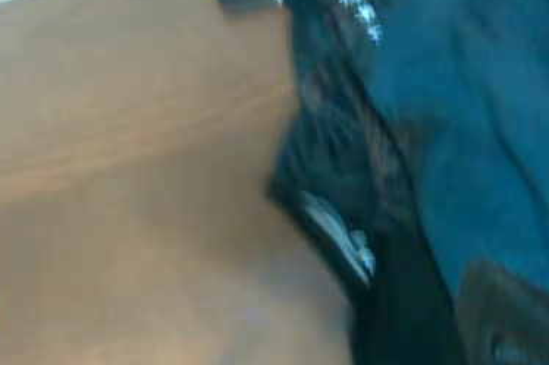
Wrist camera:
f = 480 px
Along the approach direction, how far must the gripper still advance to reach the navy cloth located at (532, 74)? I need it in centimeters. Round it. 30
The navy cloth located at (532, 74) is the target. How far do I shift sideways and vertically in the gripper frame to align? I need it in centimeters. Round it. 25 to the right, 5 down
